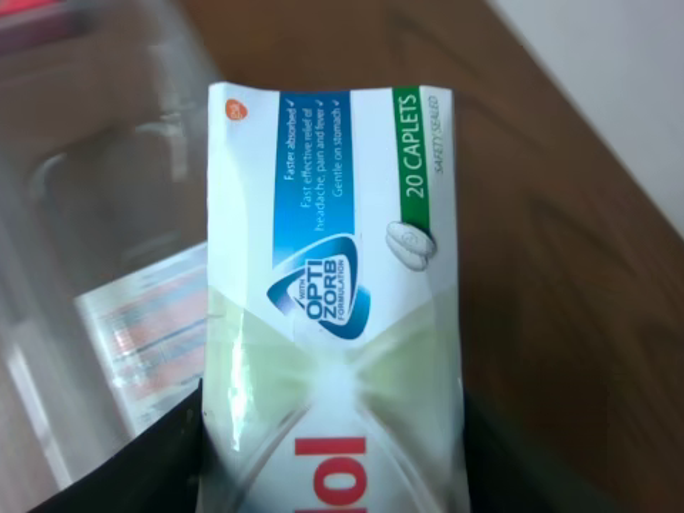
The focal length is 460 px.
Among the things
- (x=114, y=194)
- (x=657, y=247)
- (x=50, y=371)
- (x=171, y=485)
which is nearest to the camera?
(x=171, y=485)

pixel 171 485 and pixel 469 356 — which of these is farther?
pixel 469 356

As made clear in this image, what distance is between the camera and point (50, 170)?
303 mm

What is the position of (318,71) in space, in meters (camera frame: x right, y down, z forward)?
(-0.019, -0.146, 0.365)

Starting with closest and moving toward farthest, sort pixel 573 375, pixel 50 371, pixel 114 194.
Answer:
pixel 50 371, pixel 114 194, pixel 573 375

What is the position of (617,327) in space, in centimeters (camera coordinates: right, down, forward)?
(21.1, 5.4, 35.4)

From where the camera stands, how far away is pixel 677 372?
35.3cm

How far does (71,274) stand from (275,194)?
25.9cm

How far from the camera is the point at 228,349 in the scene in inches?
3.11

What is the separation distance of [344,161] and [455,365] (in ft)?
0.137

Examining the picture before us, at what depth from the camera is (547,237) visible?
36.4cm

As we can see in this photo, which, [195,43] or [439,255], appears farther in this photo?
[195,43]

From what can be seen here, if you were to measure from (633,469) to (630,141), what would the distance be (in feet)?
0.820

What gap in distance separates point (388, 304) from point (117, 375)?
8.90 inches

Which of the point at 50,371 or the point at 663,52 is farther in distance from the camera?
the point at 663,52

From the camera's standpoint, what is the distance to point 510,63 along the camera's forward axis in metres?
0.405

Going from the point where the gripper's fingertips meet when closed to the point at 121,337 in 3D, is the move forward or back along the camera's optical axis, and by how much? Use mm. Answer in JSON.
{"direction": "forward", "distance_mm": 162}

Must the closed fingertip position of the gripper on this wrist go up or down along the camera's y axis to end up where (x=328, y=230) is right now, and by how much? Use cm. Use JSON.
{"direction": "up", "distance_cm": 3.9}

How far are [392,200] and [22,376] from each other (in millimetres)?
281

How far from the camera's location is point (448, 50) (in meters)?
0.395

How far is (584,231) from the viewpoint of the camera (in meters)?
0.372

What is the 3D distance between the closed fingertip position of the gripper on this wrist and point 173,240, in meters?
0.242

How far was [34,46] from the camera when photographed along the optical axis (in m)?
0.325

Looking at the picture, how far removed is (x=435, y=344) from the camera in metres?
0.080

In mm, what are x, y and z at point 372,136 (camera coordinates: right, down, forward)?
(6, -23, 88)

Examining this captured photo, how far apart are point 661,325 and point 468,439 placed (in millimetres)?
362

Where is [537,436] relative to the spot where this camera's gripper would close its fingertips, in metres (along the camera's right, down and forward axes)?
(0.136, 0.089, 0.223)
